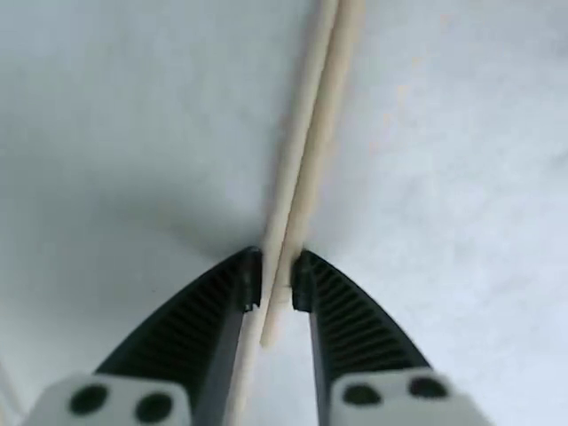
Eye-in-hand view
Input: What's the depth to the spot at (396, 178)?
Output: 11.7 cm
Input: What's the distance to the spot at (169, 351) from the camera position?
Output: 9.0 cm
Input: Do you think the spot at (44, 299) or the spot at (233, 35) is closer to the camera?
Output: the spot at (233, 35)
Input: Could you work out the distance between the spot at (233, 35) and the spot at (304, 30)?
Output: 1.8 cm
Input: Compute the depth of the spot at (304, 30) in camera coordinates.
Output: 10.2 cm
